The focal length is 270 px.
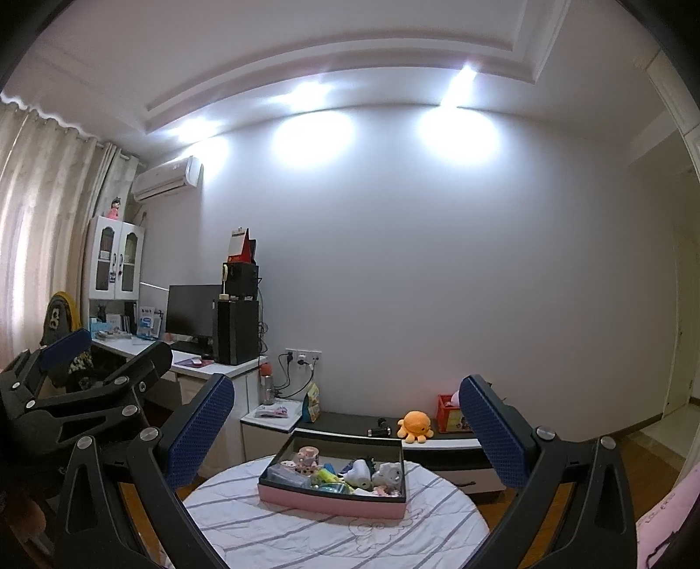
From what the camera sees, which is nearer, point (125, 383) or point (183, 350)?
point (125, 383)

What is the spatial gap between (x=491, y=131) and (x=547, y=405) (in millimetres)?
1986

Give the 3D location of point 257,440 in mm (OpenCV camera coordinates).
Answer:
(-482, 776, 1304)

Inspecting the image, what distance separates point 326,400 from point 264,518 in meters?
1.31

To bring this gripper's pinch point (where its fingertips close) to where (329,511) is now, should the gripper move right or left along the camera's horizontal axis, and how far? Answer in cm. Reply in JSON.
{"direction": "left", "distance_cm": 2.8}

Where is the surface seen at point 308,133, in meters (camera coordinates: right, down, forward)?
(-0.269, -1.244, 1.733)

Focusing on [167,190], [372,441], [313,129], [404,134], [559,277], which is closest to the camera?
[372,441]

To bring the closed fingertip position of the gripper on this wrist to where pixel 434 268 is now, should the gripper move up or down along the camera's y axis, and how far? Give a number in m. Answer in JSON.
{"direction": "up", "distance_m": 0.226}

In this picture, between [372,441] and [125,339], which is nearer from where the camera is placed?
[372,441]

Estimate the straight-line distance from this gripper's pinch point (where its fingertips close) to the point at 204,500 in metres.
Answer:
0.50

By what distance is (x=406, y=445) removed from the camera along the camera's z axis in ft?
3.89

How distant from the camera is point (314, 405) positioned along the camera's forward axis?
1503mm

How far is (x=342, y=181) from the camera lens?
65.62 inches

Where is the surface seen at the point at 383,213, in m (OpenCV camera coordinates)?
(0.244, -0.540, 1.611)

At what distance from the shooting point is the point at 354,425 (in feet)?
4.71

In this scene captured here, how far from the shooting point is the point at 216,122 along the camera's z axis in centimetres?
174.1

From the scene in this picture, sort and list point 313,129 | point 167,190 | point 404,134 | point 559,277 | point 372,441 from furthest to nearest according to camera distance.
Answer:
1. point 167,190
2. point 313,129
3. point 404,134
4. point 559,277
5. point 372,441

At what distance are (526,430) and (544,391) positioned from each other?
1919mm

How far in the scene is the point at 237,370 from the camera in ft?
4.40

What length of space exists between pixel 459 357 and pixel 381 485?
1221 millimetres

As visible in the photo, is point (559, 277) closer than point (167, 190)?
Yes

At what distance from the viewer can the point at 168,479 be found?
0.183ft

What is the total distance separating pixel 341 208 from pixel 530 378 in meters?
1.67

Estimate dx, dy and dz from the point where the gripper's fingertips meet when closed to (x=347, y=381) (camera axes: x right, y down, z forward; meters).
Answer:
(0.017, 0.467, 1.490)

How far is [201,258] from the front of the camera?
1.86m

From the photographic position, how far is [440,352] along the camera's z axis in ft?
5.00

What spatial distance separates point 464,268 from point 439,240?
9.12 inches
